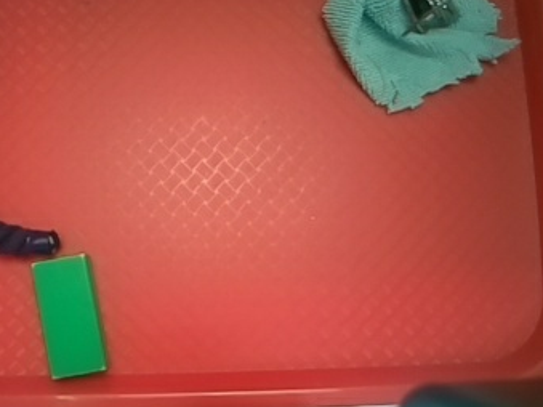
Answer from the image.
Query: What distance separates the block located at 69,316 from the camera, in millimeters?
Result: 253
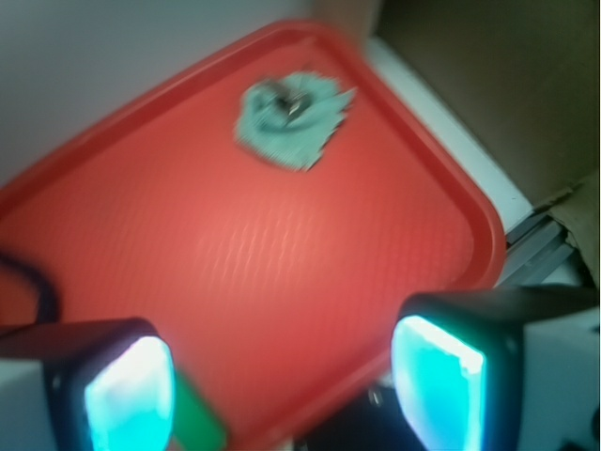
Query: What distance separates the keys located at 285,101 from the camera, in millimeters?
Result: 265
